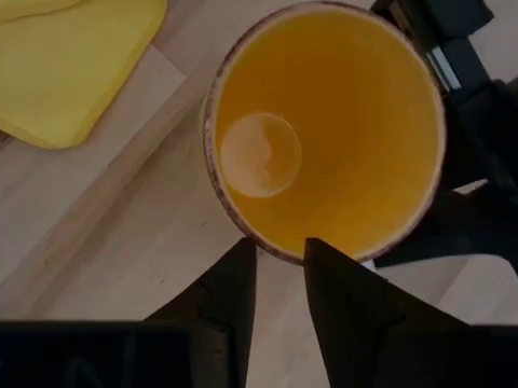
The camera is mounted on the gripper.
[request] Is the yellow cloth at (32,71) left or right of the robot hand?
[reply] From what I can see, left.
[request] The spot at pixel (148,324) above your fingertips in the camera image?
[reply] No.
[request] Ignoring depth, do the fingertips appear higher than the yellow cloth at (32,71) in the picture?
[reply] No.
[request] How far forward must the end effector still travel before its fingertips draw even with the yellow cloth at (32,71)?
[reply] The yellow cloth at (32,71) is 82 mm ahead.
